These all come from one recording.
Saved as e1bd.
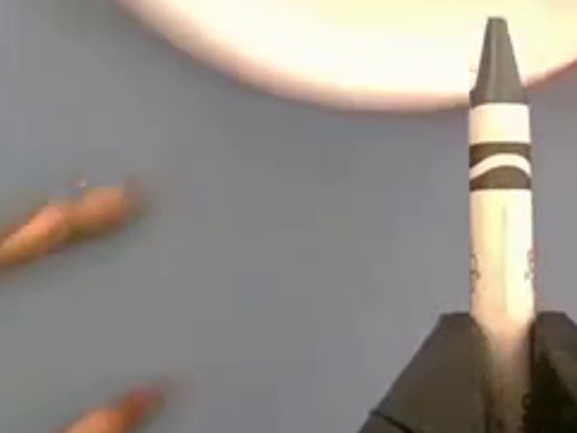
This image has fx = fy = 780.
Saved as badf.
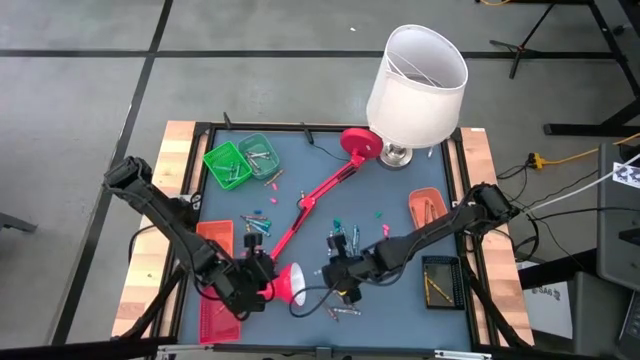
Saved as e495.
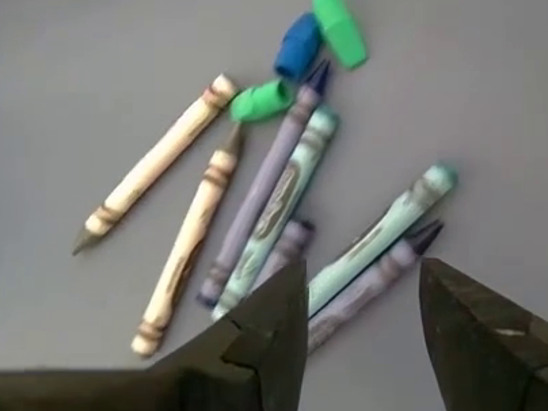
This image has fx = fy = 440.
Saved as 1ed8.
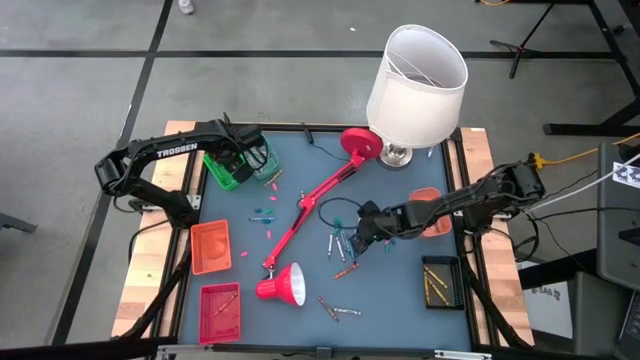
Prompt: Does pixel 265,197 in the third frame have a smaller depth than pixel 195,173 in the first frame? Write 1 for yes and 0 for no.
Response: 1

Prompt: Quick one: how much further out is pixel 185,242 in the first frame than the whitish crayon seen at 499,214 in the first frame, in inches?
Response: 3.2 inches

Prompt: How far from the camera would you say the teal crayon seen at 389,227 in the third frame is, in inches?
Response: 5.1 inches

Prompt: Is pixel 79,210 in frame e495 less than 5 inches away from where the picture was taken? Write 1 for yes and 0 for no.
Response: 0

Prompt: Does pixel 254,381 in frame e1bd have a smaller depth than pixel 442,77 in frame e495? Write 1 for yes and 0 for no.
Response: 0

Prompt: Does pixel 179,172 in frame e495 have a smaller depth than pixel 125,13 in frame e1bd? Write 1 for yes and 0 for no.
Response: 1

